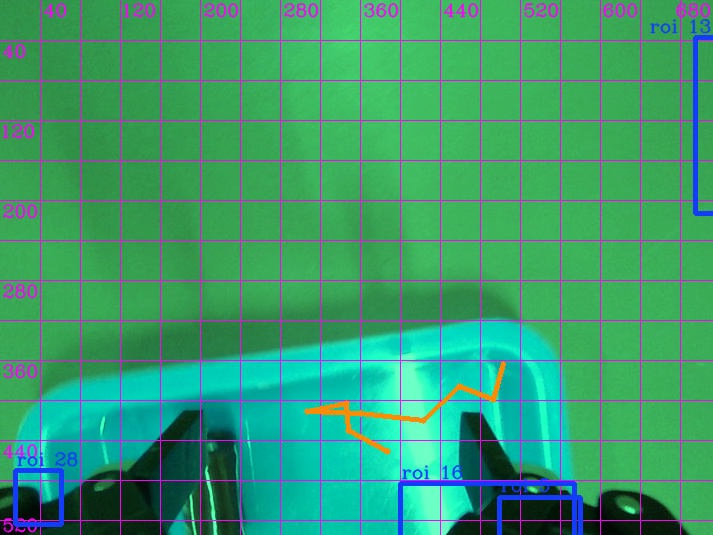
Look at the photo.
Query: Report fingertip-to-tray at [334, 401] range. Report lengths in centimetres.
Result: 7.2 cm
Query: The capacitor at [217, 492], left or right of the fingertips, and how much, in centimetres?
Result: 6.0 cm to the left
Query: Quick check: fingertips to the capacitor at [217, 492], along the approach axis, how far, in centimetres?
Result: 4.2 cm
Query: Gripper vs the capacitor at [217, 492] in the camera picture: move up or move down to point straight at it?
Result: down
